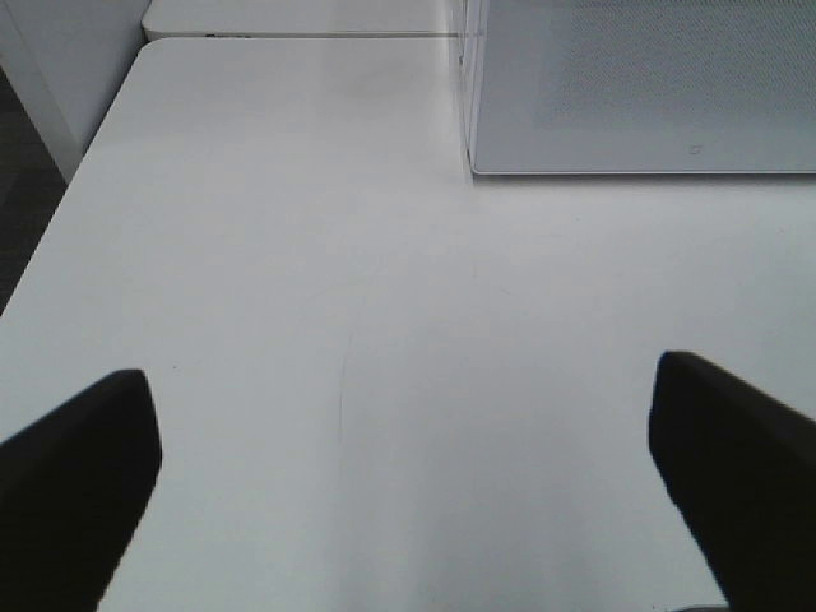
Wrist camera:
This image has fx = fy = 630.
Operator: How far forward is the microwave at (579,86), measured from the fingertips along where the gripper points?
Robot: I'd say 375 mm.
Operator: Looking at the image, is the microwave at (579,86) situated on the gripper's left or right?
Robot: It's right for the microwave at (579,86).
